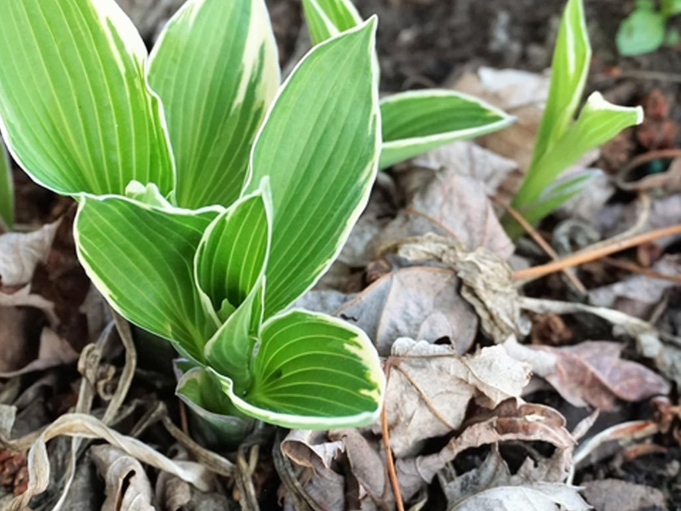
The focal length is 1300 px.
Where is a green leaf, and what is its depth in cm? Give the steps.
Location: (320, 159)
Opposite edges: (274, 312), (348, 31)
Span in the image = √((348 - 274)² + (312 - 31)²) = 291 px
Physical span ≈ 8.6 cm
Depth = focal length × physical span / span in the image = 1300 × 8.6 / 291 = 38.4 cm
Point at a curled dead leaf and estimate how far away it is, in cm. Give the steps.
Location: (444, 389)
Opposite edges: (388, 410), (522, 362)
Span in the image = √((522 - 388)² + (410 - 362)²) = 142 px
Physical span ≈ 4.6 cm
Depth = focal length × physical span / span in the image = 1300 × 4.6 / 142 = 42.1 cm
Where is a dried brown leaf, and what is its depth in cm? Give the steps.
Location: (493, 433)
Opposite edges: (396, 467), (565, 422)
Span in the image = √((565 - 396)² + (467 - 422)²) = 175 px
Physical span ≈ 5.7 cm
Depth = focal length × physical span / span in the image = 1300 × 5.7 / 175 = 42.3 cm
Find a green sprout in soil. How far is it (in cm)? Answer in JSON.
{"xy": [566, 124], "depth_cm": 46.1}
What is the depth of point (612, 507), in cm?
43.9
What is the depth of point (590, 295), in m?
0.49
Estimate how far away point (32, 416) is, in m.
0.44
